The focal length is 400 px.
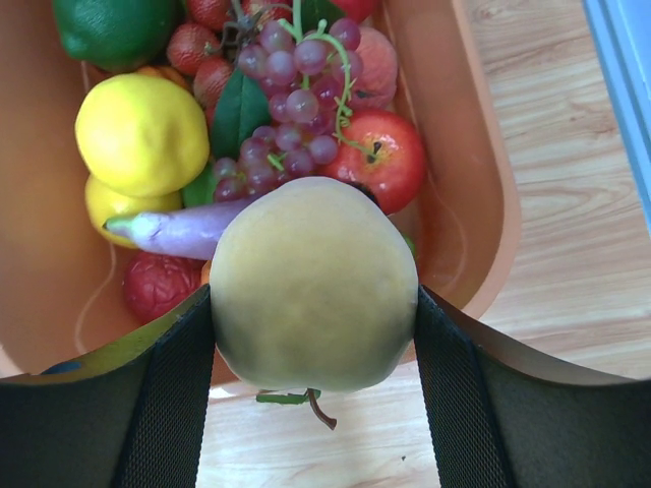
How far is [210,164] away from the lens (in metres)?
0.27

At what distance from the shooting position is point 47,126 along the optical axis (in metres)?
0.27

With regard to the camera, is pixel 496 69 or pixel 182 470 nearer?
pixel 182 470

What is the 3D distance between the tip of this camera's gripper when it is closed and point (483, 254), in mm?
92

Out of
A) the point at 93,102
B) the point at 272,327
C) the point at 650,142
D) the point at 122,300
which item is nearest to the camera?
the point at 272,327

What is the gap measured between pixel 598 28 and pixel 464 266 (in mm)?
307

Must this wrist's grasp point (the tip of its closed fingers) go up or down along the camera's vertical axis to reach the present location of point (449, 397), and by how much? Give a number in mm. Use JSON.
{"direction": "down", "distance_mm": 21}

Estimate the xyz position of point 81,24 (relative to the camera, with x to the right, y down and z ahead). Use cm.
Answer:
(-14.6, -13.3, 23.8)

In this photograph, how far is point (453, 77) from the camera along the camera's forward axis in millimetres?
210

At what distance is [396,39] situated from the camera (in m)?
0.29

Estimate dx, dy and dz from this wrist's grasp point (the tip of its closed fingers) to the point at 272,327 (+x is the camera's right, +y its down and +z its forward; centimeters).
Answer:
(-1.3, 0.4, -3.5)

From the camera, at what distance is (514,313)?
1.096 ft

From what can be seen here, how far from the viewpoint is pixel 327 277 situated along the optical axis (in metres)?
0.11

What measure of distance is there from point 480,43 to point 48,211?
1.232 ft

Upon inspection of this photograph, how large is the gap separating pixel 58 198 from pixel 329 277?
23.1cm

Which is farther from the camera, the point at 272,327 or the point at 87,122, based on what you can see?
the point at 87,122

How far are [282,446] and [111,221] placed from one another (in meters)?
0.23

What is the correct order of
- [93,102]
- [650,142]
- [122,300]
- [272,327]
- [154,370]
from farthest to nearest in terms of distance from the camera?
1. [650,142]
2. [122,300]
3. [93,102]
4. [272,327]
5. [154,370]

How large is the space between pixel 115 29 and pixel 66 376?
252 millimetres

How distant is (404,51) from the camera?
0.28 meters

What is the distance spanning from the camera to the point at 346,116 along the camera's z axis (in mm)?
232

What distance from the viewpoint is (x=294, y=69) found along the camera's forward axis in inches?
8.54

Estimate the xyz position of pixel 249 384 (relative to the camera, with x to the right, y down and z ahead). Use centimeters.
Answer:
(-2.3, 4.6, 12.8)

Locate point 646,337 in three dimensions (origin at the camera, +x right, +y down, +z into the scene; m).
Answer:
(0.271, 0.079, 0.324)

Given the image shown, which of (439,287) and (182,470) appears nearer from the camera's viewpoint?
(182,470)

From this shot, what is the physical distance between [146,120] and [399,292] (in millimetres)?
169

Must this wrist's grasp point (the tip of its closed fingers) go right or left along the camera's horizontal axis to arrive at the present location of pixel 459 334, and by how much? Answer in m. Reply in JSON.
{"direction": "right", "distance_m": 0.035}
